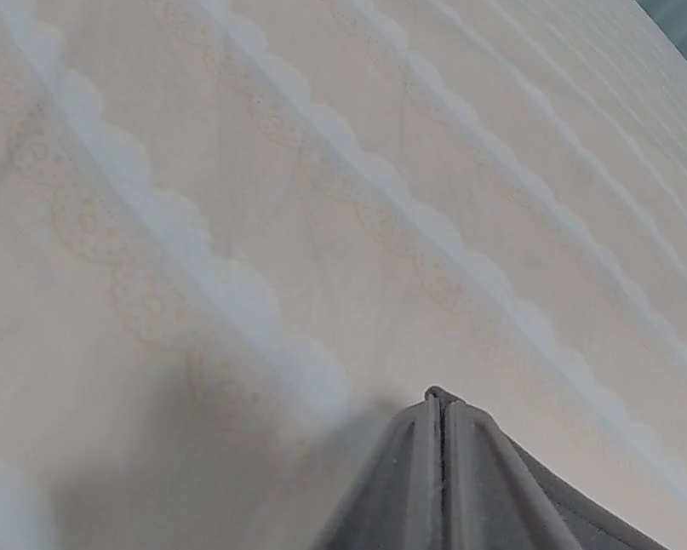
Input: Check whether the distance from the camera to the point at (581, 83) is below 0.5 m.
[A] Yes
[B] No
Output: [A] Yes
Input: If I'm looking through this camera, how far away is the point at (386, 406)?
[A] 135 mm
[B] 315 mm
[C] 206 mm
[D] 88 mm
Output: [A] 135 mm
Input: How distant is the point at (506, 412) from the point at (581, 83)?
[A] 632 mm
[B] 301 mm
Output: [B] 301 mm
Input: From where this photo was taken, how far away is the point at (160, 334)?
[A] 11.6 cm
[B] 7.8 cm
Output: [A] 11.6 cm
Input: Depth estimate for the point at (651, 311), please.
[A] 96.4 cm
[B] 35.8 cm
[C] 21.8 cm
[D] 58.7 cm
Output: [C] 21.8 cm
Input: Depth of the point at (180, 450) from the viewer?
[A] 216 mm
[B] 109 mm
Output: [B] 109 mm
